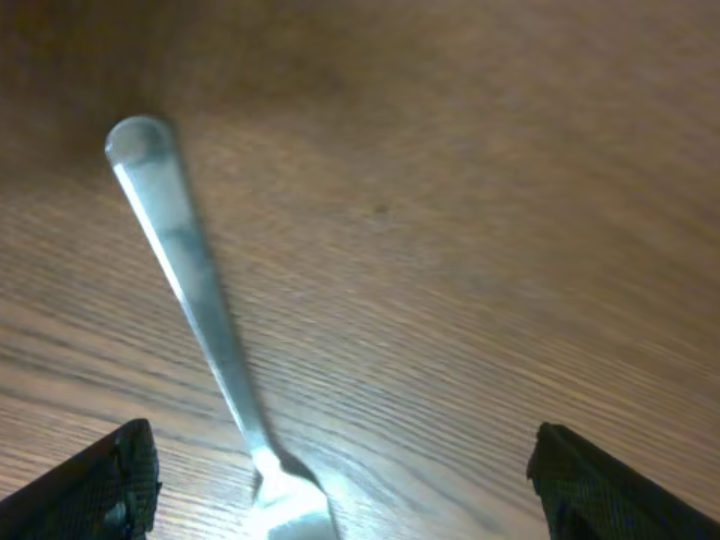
- Measure the gap from the fingertips to the spoon near (290, 509). Measure in inches.
- Roughly 3.8 in.
